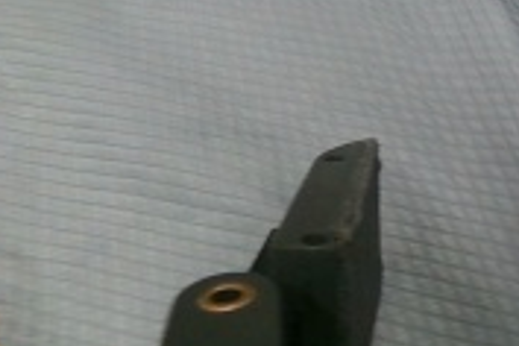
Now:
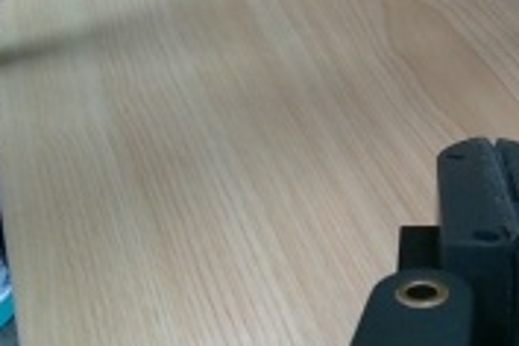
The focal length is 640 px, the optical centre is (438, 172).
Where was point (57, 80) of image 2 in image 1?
out of view
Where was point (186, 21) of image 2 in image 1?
out of view
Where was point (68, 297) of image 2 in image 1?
out of view
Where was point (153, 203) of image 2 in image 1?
out of view
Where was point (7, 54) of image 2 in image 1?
out of view
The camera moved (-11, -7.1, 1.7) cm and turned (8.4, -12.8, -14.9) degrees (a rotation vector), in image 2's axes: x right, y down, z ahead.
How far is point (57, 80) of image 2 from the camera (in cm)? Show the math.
In image 1: out of view, so can't triangulate
Depth by eye ~ 21.5 cm
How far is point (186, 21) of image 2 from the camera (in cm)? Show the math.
In image 1: out of view, so can't triangulate
Depth by eye ~ 23.0 cm
